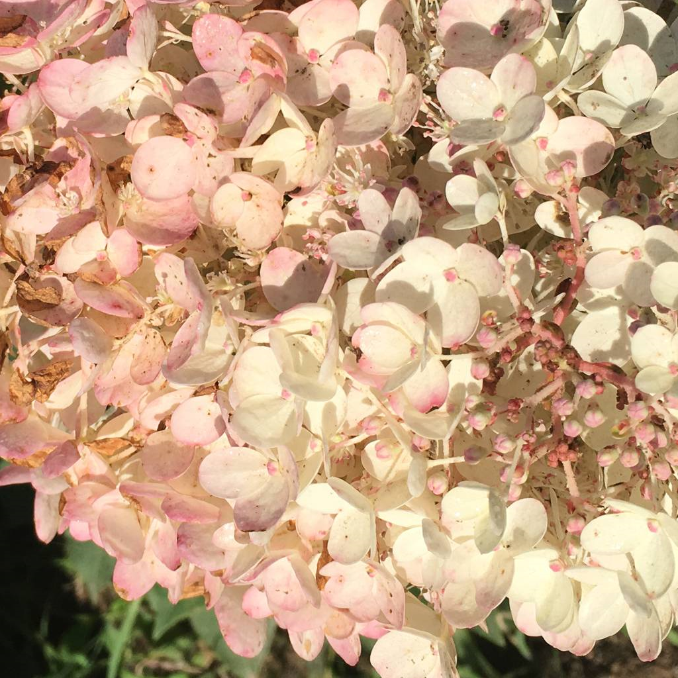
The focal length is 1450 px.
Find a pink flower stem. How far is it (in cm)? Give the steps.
Location: (579, 256)
Endpoints: (561, 324), (575, 185)
Size in the image = sqrt((575 - 561)**2 + (324 - 185)**2) = 140 px
True size ~ 2.4 cm
Depth = focal length * true size / size in the image = 1450 * 2.4 / 140 = 24.9 cm
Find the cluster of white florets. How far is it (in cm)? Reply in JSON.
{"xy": [361, 232], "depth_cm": 24.7}
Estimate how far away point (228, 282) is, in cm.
25.8
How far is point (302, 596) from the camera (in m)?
0.257
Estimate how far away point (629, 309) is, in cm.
24.8
